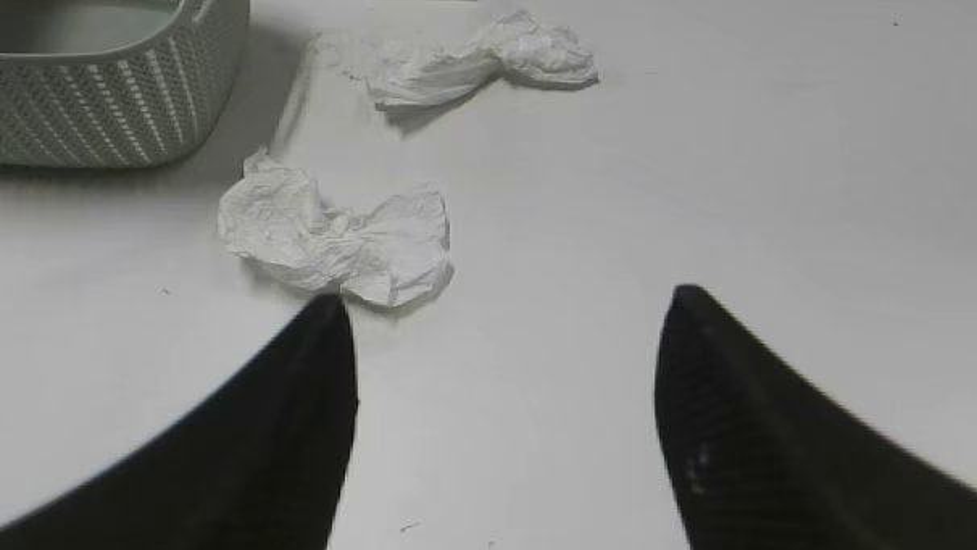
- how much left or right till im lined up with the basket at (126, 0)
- Roughly 22 cm left.
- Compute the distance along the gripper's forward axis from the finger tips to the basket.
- Roughly 38 cm.
